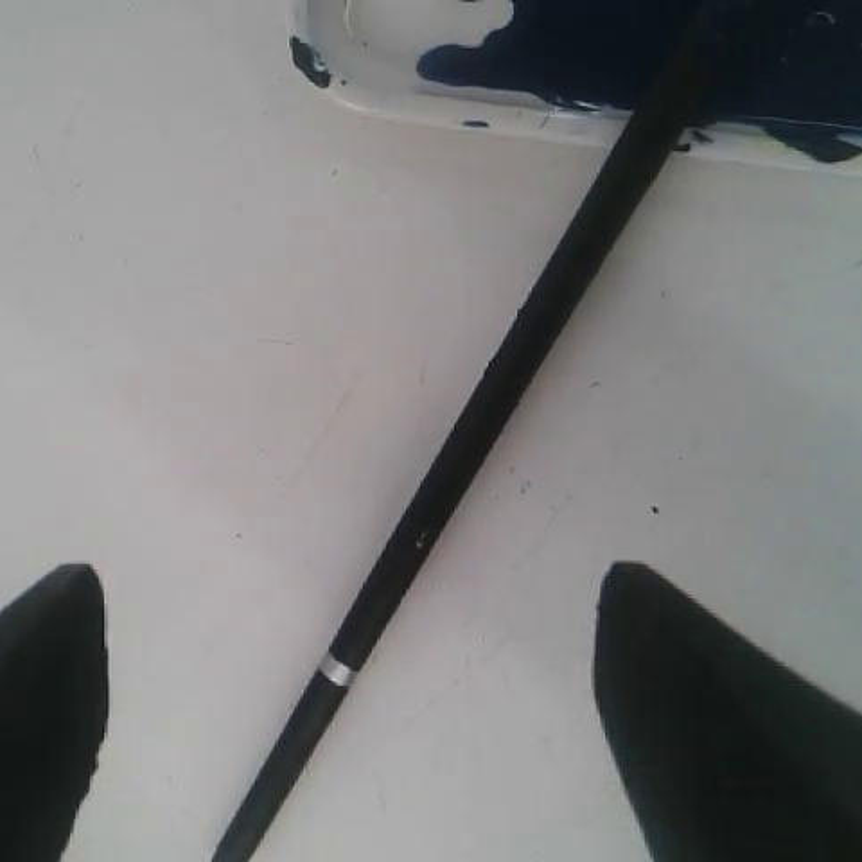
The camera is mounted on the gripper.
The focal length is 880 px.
(1) Up or down in the image to point at the tray at (392, 58)?
Solution: up
(2) Is the target, the tray at (392, 58), left or right of where the fingers are?
Solution: right
(3) Quick check: fingertips to the tray at (392, 58), along the approach axis, how far, in centimetres?
Solution: 16.8 cm
